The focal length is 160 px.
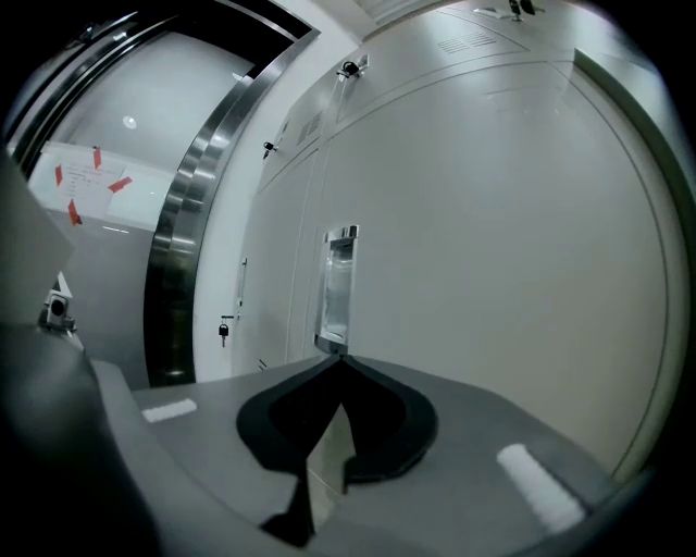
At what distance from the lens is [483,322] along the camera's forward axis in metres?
0.067

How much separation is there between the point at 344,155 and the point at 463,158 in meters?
0.129

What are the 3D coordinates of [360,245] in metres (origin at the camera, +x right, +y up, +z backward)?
(0.010, 0.024, -0.126)

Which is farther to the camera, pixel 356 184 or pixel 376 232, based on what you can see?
pixel 356 184

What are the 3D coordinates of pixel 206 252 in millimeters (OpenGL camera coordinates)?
(-351, 57, -331)

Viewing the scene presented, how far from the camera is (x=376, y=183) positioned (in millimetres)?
125

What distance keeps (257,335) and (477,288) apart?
0.285 meters

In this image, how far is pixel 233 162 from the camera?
0.361 metres

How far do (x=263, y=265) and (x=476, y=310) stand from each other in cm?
27.7

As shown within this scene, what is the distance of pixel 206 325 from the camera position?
1.065 feet

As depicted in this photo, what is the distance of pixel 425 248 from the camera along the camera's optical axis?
9.2 centimetres

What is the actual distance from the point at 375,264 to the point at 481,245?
6.7cm

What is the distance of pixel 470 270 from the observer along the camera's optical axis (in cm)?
7.5

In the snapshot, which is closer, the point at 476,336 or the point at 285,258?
the point at 476,336

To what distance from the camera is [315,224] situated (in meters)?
0.172

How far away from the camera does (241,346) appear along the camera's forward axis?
0.292m

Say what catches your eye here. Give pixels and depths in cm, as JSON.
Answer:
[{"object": "handle", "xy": [338, 288], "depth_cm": 13.5}, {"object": "small padlock", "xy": [225, 330], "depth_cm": 29.7}]

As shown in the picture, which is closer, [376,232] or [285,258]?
[376,232]
